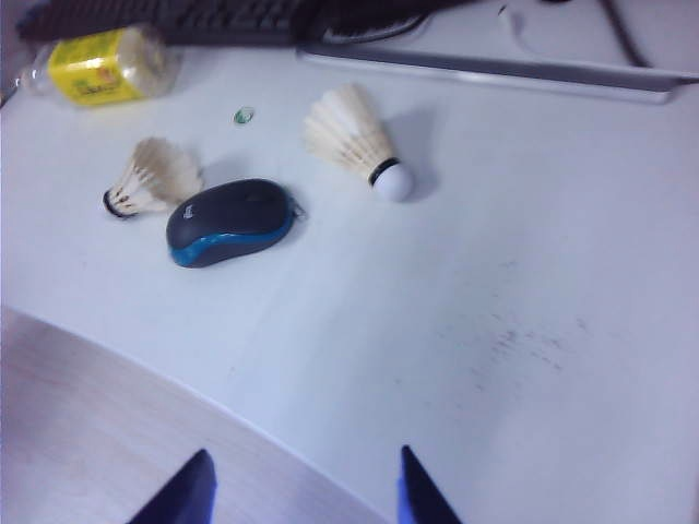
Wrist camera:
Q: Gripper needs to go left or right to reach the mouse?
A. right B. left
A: B
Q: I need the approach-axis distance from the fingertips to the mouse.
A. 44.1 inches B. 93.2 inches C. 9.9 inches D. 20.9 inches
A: C
